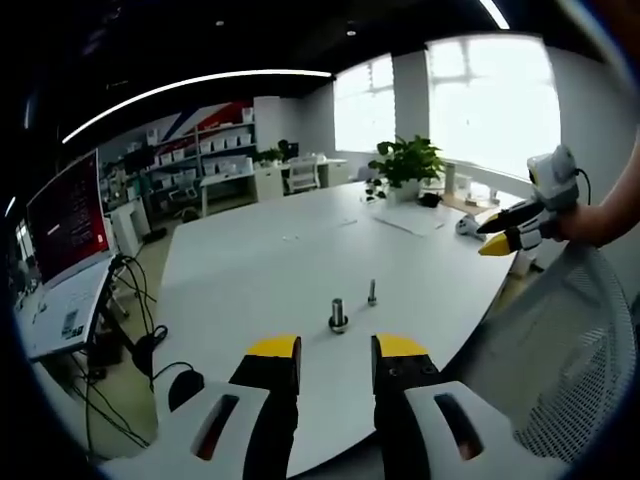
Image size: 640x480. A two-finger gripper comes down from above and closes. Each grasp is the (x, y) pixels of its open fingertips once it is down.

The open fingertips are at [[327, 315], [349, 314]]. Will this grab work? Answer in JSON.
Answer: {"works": true}

